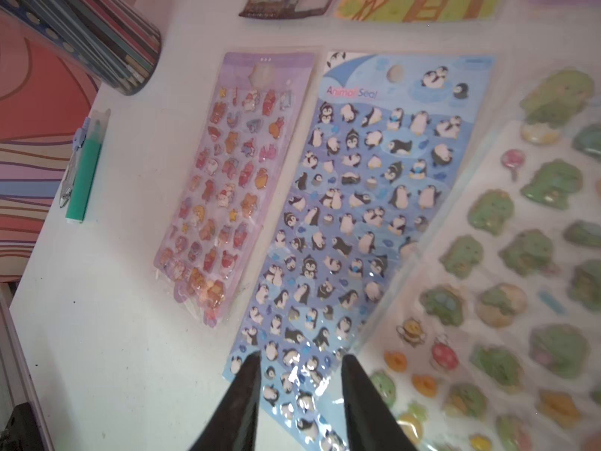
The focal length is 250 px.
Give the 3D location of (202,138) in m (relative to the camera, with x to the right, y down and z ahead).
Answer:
(-0.089, -0.074, 0.228)

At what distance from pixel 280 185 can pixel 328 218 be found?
0.045 meters

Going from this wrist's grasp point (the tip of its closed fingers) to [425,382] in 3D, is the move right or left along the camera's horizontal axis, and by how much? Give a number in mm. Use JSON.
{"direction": "right", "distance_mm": 61}

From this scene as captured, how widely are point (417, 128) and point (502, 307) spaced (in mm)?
95

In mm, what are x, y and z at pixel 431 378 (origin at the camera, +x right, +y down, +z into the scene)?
(64, 70, 124)

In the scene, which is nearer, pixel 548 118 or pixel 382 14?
pixel 548 118

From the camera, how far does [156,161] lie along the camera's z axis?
0.255 meters

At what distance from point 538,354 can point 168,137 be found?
30.6 centimetres

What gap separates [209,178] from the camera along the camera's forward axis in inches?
8.45

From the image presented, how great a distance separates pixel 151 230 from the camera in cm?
24.0

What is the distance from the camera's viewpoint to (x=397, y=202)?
0.143 metres

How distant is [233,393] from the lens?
74 millimetres

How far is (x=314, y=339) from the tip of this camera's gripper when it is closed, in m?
0.060

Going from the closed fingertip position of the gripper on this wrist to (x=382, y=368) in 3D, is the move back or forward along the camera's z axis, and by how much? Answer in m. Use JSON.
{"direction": "forward", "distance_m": 0.039}

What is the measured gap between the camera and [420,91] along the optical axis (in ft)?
0.480

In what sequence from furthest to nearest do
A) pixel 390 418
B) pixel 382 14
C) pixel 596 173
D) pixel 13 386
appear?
pixel 13 386
pixel 382 14
pixel 596 173
pixel 390 418

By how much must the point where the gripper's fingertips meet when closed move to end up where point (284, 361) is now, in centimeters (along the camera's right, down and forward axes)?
(-1.1, 2.9, 6.4)

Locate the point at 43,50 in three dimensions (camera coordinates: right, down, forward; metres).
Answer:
(-0.356, -0.226, 0.348)

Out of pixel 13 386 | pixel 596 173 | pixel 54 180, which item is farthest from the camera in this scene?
pixel 54 180

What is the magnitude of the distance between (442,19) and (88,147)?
1.270 ft

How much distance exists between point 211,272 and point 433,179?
16.4cm

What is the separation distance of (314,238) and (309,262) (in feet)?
0.047

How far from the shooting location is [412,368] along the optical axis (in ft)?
0.419

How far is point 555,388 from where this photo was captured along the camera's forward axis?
0.340 feet

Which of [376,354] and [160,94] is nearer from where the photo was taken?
[376,354]

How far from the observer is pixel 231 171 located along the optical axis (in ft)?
0.665

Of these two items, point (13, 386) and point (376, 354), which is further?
point (13, 386)
